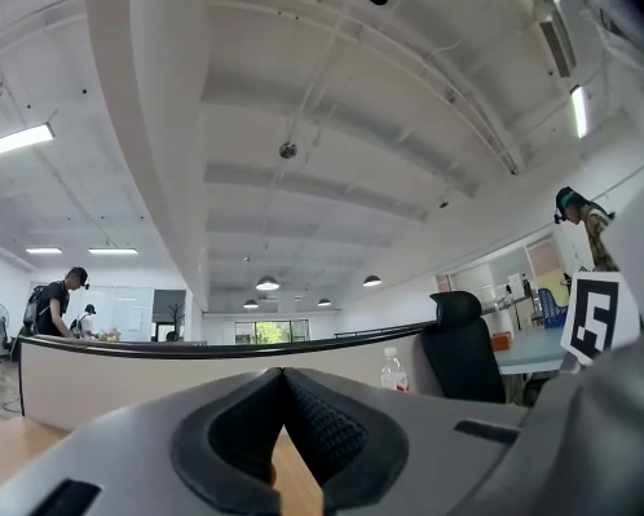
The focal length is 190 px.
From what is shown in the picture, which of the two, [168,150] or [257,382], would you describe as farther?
[168,150]

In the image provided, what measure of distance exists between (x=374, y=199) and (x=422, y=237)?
6.669ft

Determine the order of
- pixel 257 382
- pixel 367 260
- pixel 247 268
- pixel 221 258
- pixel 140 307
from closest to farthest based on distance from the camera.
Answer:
pixel 257 382 → pixel 140 307 → pixel 221 258 → pixel 247 268 → pixel 367 260

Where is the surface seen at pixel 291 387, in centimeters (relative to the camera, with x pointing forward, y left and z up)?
(9.0, 1.4, -6.8)

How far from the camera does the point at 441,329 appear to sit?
29.68 inches

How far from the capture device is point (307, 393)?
7.9cm

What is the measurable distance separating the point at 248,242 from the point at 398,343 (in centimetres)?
422.2

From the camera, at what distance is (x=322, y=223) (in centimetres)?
451.0

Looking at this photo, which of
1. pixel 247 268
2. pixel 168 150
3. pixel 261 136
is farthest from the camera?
pixel 247 268

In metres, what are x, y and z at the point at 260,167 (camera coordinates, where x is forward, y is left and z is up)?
(2.918, 0.941, 1.485)

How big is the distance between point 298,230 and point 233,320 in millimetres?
3358

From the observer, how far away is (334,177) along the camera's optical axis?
3.450 m

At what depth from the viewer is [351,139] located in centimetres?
269.5

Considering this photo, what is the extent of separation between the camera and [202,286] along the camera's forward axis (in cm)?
428.1

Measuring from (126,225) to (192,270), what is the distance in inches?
79.87

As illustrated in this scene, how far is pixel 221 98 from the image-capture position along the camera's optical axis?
1740mm

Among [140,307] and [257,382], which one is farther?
[140,307]

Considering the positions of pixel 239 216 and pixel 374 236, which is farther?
pixel 374 236

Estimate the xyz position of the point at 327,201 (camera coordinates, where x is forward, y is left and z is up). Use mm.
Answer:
(3879, -132, 1132)

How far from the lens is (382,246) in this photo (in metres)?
5.812

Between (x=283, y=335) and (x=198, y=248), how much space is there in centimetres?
362.3

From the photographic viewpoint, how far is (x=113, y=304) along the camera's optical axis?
2.778 meters

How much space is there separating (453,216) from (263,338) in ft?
19.906
